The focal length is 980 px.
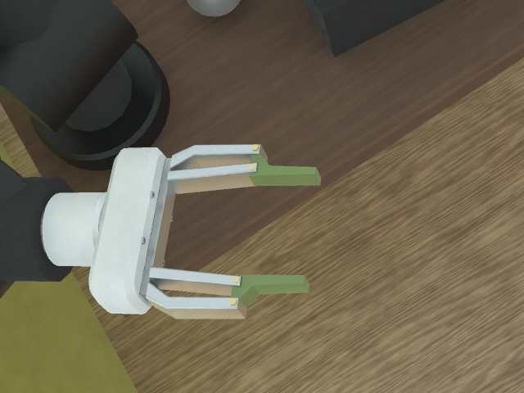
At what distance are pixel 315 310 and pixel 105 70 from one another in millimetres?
821

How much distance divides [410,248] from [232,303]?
0.958 metres

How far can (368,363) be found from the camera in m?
1.496

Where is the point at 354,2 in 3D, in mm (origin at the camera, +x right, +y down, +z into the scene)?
(78, -163, 820)

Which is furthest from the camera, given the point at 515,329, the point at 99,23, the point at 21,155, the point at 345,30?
the point at 21,155

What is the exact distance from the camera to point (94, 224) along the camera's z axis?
65.6cm

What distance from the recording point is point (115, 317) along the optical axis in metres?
1.600

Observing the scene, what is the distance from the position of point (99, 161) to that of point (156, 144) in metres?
0.056

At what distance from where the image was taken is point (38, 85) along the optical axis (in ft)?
2.477

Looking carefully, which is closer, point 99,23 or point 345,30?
point 99,23

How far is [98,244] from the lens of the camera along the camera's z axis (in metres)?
0.647

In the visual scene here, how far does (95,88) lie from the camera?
818mm

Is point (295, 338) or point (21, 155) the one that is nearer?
point (295, 338)

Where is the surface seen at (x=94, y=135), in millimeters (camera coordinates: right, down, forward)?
(-150, -55, 875)

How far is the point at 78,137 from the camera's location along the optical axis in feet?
2.881

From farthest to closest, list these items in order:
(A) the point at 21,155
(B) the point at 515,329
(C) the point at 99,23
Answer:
1. (A) the point at 21,155
2. (B) the point at 515,329
3. (C) the point at 99,23

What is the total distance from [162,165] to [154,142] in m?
0.219

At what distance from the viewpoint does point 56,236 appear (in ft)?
2.174

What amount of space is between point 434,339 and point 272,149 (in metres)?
0.712

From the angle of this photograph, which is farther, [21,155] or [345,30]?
[21,155]

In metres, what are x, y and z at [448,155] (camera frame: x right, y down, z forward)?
(0.300, -0.066, 1.574)

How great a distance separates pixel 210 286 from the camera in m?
0.634

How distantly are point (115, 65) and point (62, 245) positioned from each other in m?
0.231
